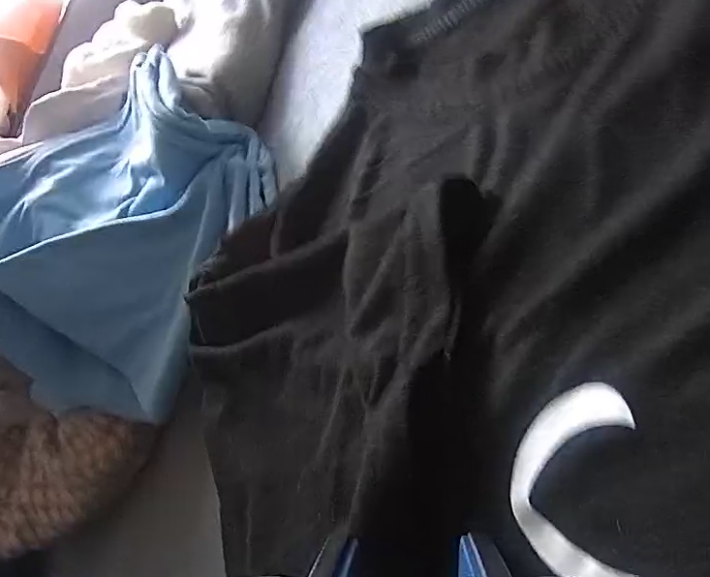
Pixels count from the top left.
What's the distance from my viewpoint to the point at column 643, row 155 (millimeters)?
158 millimeters from the camera.

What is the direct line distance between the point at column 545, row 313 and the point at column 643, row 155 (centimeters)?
Just about 4.5 centimeters.

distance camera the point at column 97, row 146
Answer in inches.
Its depth is about 17.7 inches.

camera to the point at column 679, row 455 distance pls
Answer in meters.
Depth: 0.128 meters.

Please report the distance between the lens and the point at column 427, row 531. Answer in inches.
It's 7.0 inches away.

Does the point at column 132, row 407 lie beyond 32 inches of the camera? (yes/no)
no

